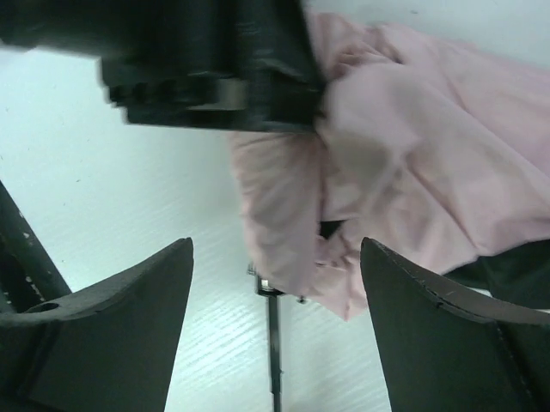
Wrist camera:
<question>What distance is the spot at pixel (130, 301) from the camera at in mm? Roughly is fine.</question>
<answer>About 88mm</answer>
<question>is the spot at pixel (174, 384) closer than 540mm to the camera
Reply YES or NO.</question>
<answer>YES</answer>
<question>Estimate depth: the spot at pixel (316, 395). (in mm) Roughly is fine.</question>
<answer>About 234mm</answer>
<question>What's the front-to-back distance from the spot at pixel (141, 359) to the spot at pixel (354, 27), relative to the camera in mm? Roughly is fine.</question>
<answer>About 117mm</answer>
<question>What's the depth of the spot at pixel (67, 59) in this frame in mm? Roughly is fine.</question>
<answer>About 216mm</answer>
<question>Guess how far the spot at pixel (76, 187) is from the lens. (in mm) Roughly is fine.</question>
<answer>About 224mm</answer>
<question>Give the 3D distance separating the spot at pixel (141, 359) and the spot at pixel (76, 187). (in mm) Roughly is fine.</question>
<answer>About 172mm</answer>
